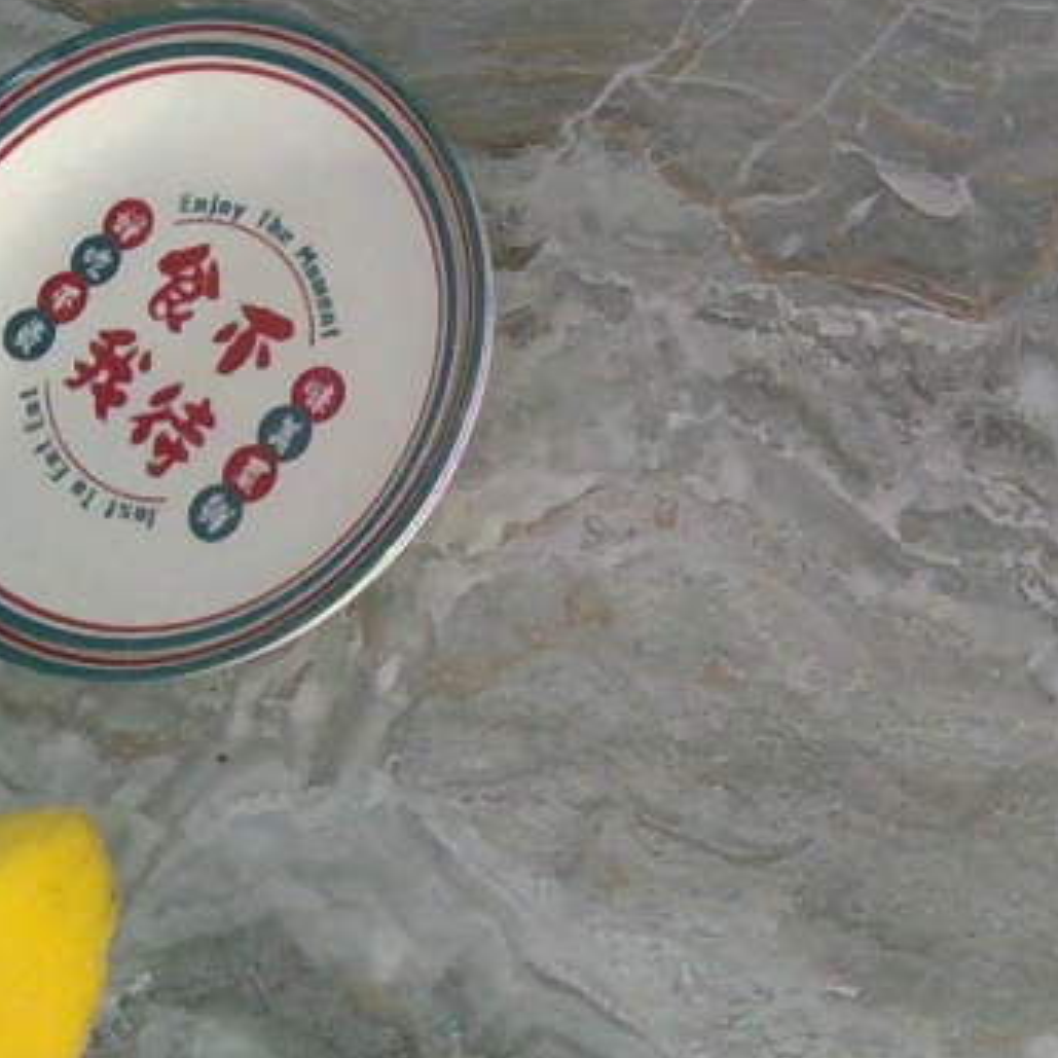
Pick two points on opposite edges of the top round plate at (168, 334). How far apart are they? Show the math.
Physical size ≈ 19.7 cm
Edge pixels: (166, 16), (166, 673)
Size in the image = 673 - 16 = 657 px
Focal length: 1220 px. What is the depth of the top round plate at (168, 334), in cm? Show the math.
Distance from the camera = focal length × physical size / size in the image = 1220 × 19.7 / 657 = 36.6 cm
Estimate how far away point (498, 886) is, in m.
0.332
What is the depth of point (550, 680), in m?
0.341
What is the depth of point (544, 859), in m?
0.331
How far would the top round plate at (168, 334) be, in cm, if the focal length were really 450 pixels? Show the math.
Distance from the camera = focal length × physical size / size in the image = 450 × 19.7 / 657 = 13.5 cm
